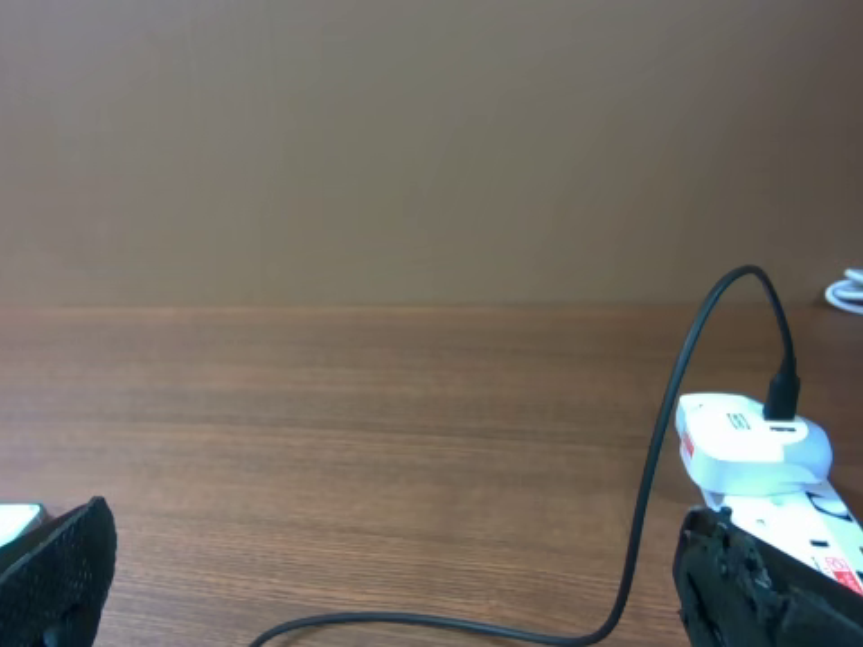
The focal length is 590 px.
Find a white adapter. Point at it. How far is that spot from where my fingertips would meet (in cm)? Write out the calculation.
Where the fingertips would meet: at (396, 535), depth ≈ 9.5 cm
White adapter: at (752, 457), depth ≈ 30.1 cm
Ahead = object depth - fingertip depth = 30.1 - 9.5 = 20.6 cm
Right of the fingertips ≈ 18.5 cm
Down from the fingertips ≈ 3.6 cm
Distance = sqrt(ahead^2 + right^2 + down^2) = sqrt(20.6^2 + 18.5^2 + 3.6^2) = 27.9 cm
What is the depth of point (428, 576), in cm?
31.1
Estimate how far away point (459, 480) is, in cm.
37.7
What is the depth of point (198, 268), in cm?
66.9
